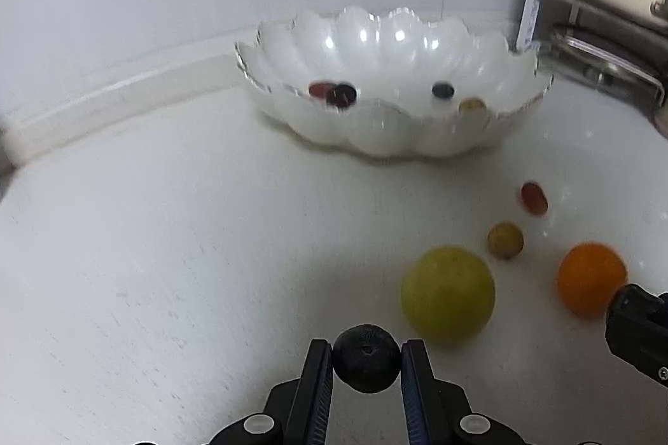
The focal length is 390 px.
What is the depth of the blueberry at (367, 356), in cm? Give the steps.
Actual size ≈ 2.1 cm
Edges: (348, 385), (385, 330)
Apparent size = √((385 - 348)² + (385 - 330)²) = 66 px
Distance from the camera = focal length · actual size / apparent size = 390 · 2.1 / 66 = 12.4 cm
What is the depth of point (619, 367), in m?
0.19
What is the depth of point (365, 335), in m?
0.12
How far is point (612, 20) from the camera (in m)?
0.36
